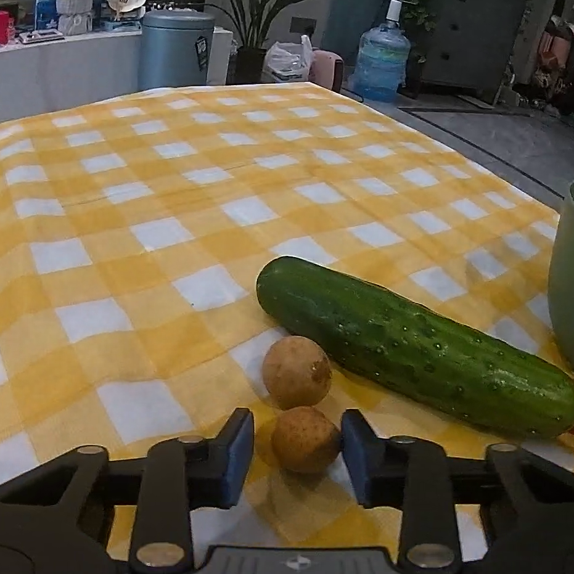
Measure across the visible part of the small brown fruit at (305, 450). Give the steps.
Actual size ≈ 2.5 cm
Endpoints: (305, 406), (305, 475)
Apparent size = 475 − 406 = 69 px
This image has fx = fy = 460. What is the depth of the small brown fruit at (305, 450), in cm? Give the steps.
Depth = focal length × actual size / apparent size = 460 × 2.5 / 69 = 16.7 cm
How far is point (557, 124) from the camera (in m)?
3.448
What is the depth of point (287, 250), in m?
0.269
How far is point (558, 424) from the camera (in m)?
0.174
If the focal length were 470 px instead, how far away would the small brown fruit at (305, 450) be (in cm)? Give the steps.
Depth = focal length × actual size / apparent size = 470 × 2.5 / 69 = 17.0 cm
